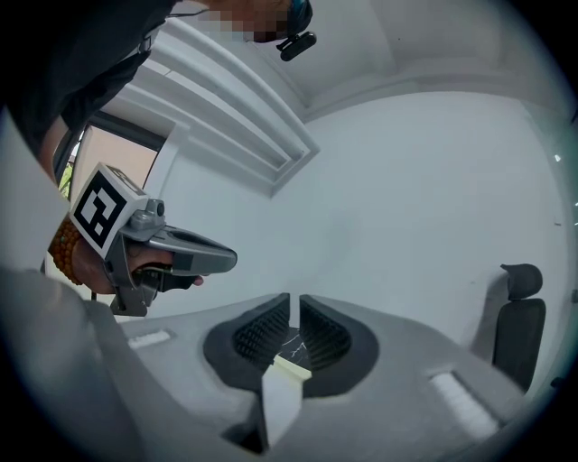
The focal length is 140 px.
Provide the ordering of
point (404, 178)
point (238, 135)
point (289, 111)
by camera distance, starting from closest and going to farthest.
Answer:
1. point (404, 178)
2. point (289, 111)
3. point (238, 135)

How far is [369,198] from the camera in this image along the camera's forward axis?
0.80 meters

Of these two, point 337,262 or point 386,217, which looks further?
point 337,262

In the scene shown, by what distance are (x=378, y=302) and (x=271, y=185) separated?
138.6cm

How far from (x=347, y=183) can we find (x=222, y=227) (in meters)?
1.03

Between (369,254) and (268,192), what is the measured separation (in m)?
1.11

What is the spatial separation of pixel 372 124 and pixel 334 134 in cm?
34.9

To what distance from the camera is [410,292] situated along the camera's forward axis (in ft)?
1.78

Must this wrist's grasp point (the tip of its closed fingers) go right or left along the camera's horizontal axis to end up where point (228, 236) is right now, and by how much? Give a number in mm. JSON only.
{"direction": "left", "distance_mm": 521}

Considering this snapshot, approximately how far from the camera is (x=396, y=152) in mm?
727

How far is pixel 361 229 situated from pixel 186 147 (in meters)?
1.39

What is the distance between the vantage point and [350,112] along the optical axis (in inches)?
40.15

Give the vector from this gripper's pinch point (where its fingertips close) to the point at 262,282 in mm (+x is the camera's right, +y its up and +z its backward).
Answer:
(-259, -442, -1104)

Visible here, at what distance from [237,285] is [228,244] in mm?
394

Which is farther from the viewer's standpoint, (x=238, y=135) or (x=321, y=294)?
(x=238, y=135)

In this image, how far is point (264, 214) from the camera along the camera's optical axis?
1362 mm

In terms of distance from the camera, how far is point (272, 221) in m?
1.31

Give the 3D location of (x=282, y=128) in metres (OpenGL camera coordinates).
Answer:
(-0.084, 0.996, -1.154)

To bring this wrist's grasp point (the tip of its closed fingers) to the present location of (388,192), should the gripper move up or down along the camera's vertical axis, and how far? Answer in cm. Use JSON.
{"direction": "up", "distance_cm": 28.6}

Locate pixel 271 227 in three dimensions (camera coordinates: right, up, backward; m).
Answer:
(-0.187, 0.020, -1.298)

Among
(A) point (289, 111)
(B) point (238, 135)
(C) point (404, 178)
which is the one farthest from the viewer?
(B) point (238, 135)

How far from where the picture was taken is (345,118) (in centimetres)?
104.3

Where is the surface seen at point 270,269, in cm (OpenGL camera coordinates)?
(-18.2, -35.4, -118.8)

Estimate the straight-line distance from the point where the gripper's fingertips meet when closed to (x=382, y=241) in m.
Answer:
0.80

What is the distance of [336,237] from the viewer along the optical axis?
2.906 ft

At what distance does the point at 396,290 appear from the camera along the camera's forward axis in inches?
23.44

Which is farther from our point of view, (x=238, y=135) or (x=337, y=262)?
(x=238, y=135)
